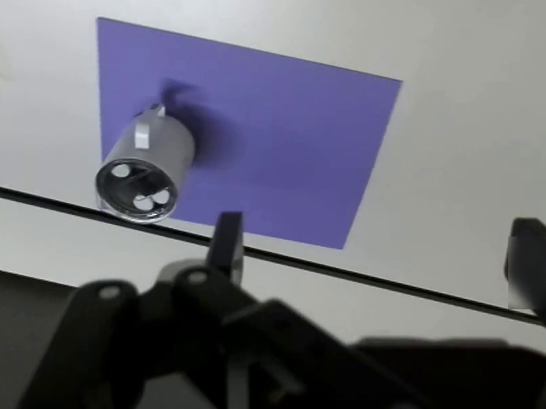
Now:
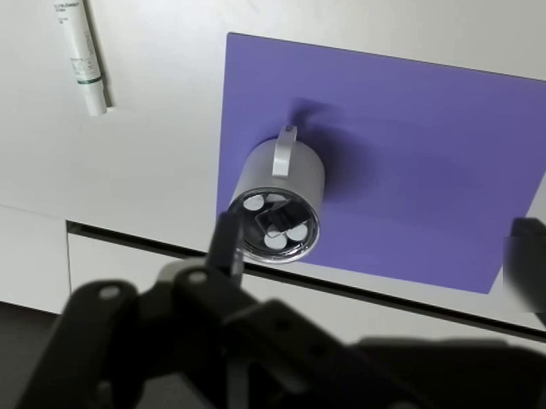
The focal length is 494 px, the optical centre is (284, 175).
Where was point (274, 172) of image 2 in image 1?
[137, 145]
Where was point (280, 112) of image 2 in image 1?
[150, 90]
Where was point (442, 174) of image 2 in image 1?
[295, 148]
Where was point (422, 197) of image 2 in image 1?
[280, 167]
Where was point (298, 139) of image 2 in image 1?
[168, 114]
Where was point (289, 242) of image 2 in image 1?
[155, 204]
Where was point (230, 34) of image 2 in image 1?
[99, 19]
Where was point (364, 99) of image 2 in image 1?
[224, 82]
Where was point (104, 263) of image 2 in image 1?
[4, 218]
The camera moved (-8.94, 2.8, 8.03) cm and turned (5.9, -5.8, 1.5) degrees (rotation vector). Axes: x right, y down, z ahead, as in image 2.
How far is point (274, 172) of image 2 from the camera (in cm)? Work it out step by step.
Match in image 1: (137, 145)
Lens distortion: small
Without the rotation = (137, 145) rotated by (-5.9, 5.8, -1.5) degrees = (190, 199)
Disparity in x = 190 − 274 = -84 px
Pixels from centre = 190 − 284 = -94 px
Depth = (focal length × move right − pixels from centre × move ahead) / disparity = (494 × (-8.94) − (-94) × 8.03) / (-84) = (-4416.36 − (-754.82)) / (-84) = -3661.54 / (-84) = 43.6 cm
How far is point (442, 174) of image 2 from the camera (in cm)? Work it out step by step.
Match in image 1: (295, 148)
Lens distortion: small
Without the rotation = (295, 148) rotated by (-5.9, 5.8, -1.5) degrees = (345, 198)
Disparity in x = 345 − 442 = -97 px
Pixels from centre = 345 − 284 = 61 px
Depth = (focal length × move right − pixels from centre × move ahead) / disparity = (494 × (-8.94) − 61 × 8.03) / (-97) = (-4416.36 − 489.83) / (-97) = -4906.19 / (-97) = 50.6 cm
